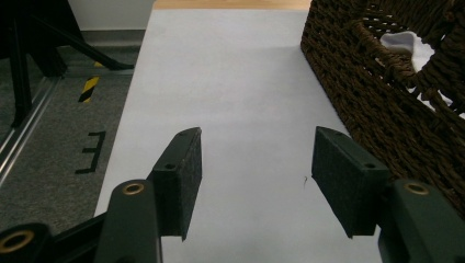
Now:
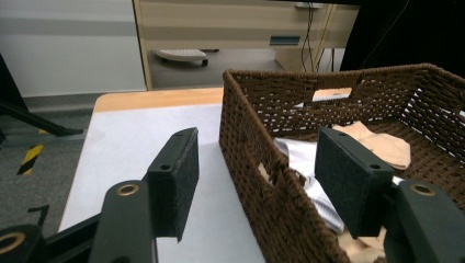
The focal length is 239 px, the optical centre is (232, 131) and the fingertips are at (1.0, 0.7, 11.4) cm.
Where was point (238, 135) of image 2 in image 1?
[347, 12]
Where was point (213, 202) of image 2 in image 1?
[297, 104]
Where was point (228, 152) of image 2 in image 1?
[318, 50]
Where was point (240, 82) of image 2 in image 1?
out of view
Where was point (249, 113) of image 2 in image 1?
out of view
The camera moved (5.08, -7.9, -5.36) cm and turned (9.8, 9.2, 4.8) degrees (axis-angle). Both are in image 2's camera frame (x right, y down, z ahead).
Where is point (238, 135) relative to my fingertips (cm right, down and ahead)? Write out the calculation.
Match in image 1: (347, 12)
Lens distortion: small
Corrected for the turn = (347, 12) rotated by (-9.8, -9.2, -4.8) degrees = (290, 58)
Parallax in y = 58 - 135 = -77 px
Pixels from centre = 58 - 131 = -73 px
Depth = (focal length · move down - pixels from centre · move ahead) / parallax = (239 · (-7.9) - (-73) · (-5.36)) / (-77) = (-1888.1 - 391.28) / (-77) = -2279.38 / (-77) = 29.6 cm
Right of the camera = (x - centre x) · depth / focal length = (238 - 232) · 29.6 / 239 = 0.7 cm
Down from the camera = (y - centre y) · depth / focal length = (135 - 131) · 29.6 / 239 = 0.5 cm
Offset = (right, down, depth) - fingertips = (0.7, 0.5, 29.6) - (1.0, 0.7, 11.4) = (-0.3, -0.2, 18.2) cm
Is that point where the fingertips would close? no
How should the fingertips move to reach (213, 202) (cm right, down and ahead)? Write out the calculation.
Match in image 1: (297, 104)
Lens distortion: small
Corrected for the turn = (297, 104) rotated by (-9.8, -9.2, -4.8) degrees = (256, 142)
Parallax in y = 142 - 202 = -60 px
Pixels from centre = 142 - 131 = 11 px
Depth = (focal length · move down - pixels from centre · move ahead) / parallax = (239 · (-7.9) - 11 · (-5.36)) / (-60) = (-1888.1 - (-58.96)) / (-60) = -1829.14 / (-60) = 30.5 cm
Right of the camera = (x - centre x) · depth / focal length = (213 - 232) · 30.5 / 239 = -2.4 cm
Down from the camera = (y - centre y) · depth / focal length = (202 - 131) · 30.5 / 239 = 9.1 cm
Offset = (right, down, depth) - fingertips = (-2.4, 9.1, 30.5) - (1.0, 0.7, 11.4) = (-3.4, 8.4, 19.1) cm
Is that point where the fingertips would close? no
